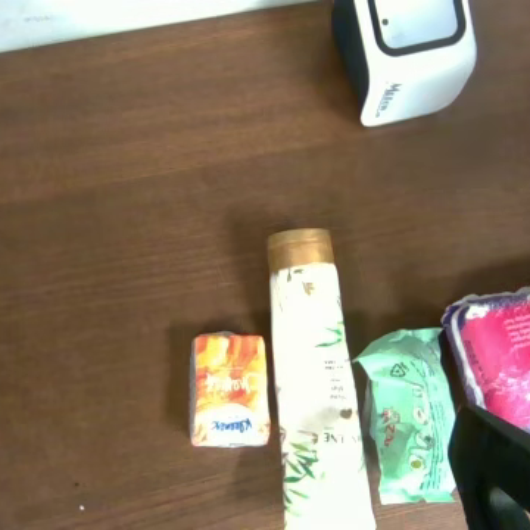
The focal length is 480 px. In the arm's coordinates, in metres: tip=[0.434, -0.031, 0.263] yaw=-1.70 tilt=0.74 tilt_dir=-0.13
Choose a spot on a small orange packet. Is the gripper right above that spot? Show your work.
Small orange packet: pixel (231, 421)
Spot straight below the gripper: (216, 416)
Offset right in the image: about 0.012 m
Offset up in the image: about -0.004 m
Image right, in the arm's axes = (cos(yaw), sin(yaw)) = (cos(-1.70), sin(-1.70)) = (-0.129, -0.992)
Image up, in the arm's axes = (-sin(yaw), cos(yaw)) = (0.992, -0.129)
Move = offset right * image right + offset up * image up = 0.012 * (-0.129, -0.992) + (-0.004) * (0.992, -0.129) = (-0.006, -0.011) m
New position = tip + move = (0.434, -0.031) + (-0.006, -0.011) = (0.428, -0.042) m
Distance to move = sqrt((-0.006)^2 + (-0.011)^2) = 0.013 m
Lined up (within 0.02 m)? 0.013 < 0.02, so yes
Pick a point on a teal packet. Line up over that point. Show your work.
Teal packet: pixel (408, 404)
Spot straight below the gripper: (216, 416)
Offset right in the image: about 0.126 m
Offset up in the image: about 0.008 m
Image right, in the arm's axes = (cos(yaw), sin(yaw)) = (cos(-1.70), sin(-1.70)) = (-0.129, -0.992)
Image up, in the arm's axes = (-sin(yaw), cos(yaw)) = (0.992, -0.129)
Move = offset right * image right + offset up * image up = 0.126 * (-0.129, -0.992) + 0.008 * (0.992, -0.129) = (-0.008, -0.126) m
New position = tip + move = (0.434, -0.031) + (-0.008, -0.126) = (0.426, -0.157) m
Distance to move = sqrt((-0.008)^2 + (-0.126)^2) = 0.126 m
Lined up to begin with (within 0.02 m)? 0.126 >= 0.02, so no
